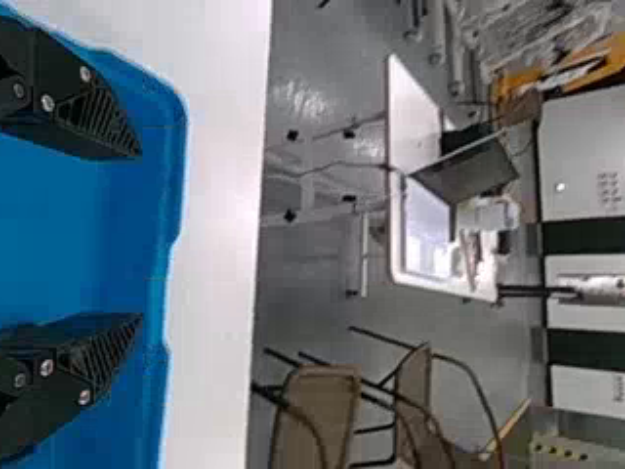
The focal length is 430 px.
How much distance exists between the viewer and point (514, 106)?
4.163 m

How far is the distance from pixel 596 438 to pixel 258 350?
29.914ft

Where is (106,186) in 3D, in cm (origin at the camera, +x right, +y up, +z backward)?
(-17.5, 4.1, -34.7)

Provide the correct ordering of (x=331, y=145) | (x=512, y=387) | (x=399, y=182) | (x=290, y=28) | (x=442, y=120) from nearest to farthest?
1. (x=399, y=182)
2. (x=442, y=120)
3. (x=290, y=28)
4. (x=331, y=145)
5. (x=512, y=387)

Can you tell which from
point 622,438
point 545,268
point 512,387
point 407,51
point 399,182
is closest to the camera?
point 399,182

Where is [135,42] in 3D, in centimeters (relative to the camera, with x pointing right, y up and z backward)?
(-16.9, 18.4, -39.1)

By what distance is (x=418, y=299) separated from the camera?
3207 mm

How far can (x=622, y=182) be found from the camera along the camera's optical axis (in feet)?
28.693

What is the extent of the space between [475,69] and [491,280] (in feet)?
12.883

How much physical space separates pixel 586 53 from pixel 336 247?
488.2 centimetres

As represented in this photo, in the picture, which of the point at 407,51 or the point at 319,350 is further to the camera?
the point at 407,51

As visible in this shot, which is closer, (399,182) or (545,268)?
(399,182)

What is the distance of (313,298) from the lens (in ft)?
6.566

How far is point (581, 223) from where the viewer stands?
9114 mm

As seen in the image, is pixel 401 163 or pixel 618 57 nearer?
pixel 401 163

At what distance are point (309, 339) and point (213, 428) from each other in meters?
1.540

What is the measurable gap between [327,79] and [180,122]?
207.1 cm

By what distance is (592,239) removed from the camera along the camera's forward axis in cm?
897.1

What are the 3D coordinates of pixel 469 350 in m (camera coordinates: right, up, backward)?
(1.590, -1.187, -4.438)

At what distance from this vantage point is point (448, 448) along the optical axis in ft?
4.863

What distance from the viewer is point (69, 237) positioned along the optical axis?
12.68 inches

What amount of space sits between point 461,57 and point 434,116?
3565 mm

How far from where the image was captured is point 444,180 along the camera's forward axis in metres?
1.169
